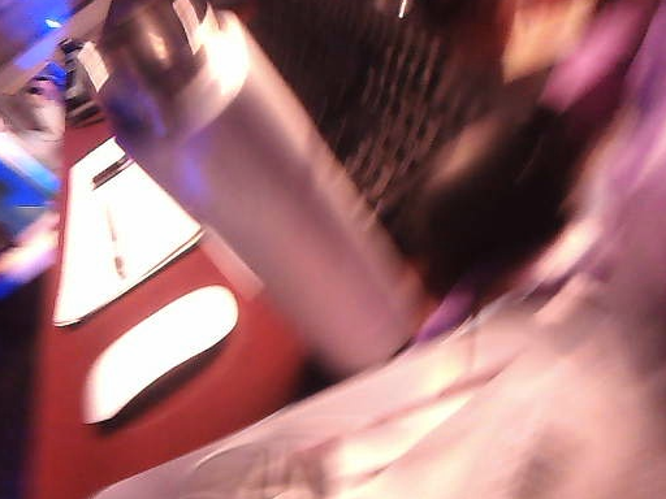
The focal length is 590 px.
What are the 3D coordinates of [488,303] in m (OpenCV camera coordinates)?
(0.084, 0.029, 0.320)

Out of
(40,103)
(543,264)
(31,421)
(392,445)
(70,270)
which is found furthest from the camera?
(40,103)

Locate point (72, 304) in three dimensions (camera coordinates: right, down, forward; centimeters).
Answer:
(-23.1, 4.9, 52.7)

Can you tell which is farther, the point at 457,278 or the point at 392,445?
the point at 457,278

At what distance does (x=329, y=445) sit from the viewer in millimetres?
227

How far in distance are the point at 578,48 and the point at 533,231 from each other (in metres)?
0.11

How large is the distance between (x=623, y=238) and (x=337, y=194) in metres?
0.12

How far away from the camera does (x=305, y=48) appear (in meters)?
0.57

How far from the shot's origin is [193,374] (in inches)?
15.86

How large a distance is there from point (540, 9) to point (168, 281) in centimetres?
35.8

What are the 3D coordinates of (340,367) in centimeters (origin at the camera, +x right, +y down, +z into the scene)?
(0.4, 6.7, 34.0)

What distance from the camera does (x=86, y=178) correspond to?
27.32 inches

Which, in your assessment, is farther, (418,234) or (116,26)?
(418,234)

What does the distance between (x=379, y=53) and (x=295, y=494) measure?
14.41 inches

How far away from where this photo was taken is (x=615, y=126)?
341 millimetres

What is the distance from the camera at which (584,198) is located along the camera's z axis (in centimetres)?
32.9

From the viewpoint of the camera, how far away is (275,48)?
61.4 cm

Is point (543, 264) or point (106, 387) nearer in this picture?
point (543, 264)

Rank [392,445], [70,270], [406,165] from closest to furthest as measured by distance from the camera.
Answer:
[392,445] → [406,165] → [70,270]

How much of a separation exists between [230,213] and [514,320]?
12.1 cm

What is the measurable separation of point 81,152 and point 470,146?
58.7 centimetres

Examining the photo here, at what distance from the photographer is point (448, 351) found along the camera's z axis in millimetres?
221

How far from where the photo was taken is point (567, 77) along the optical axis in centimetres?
33.8
